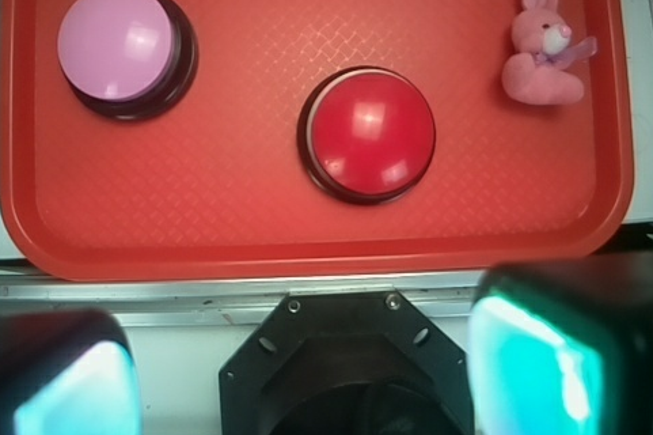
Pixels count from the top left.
How wide must the gripper open to fit around the red button at pixel 369,132 (centimetres)? -> About 8.2 centimeters, judging by the image.
Distance from the pink-topped button at pixel 117,46 to the small pink plush rabbit at pixel 543,46 (centimetres)? -> About 25.7 centimeters apart.
